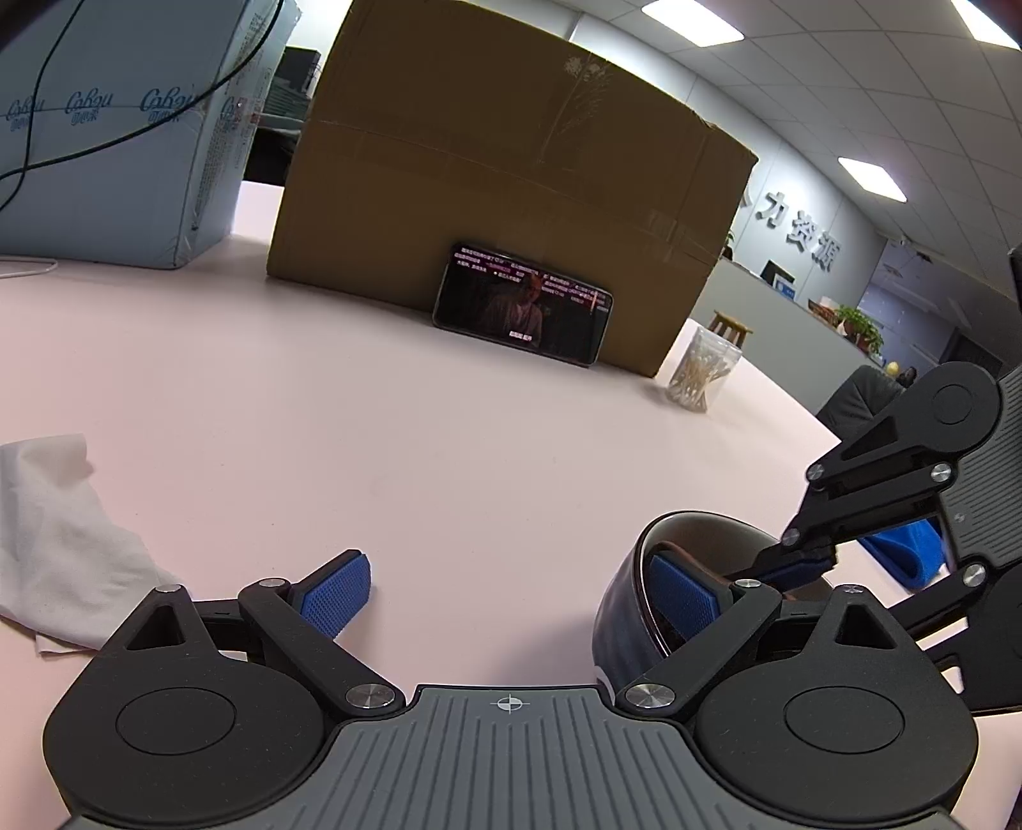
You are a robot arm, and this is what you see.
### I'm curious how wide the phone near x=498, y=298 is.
About 7.3 centimetres.

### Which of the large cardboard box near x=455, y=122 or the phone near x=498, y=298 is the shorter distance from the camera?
The large cardboard box is the nearer one.

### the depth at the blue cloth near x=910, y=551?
I'd say 31.2 centimetres.

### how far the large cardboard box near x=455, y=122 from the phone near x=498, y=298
About 15.4 centimetres, straight-line.

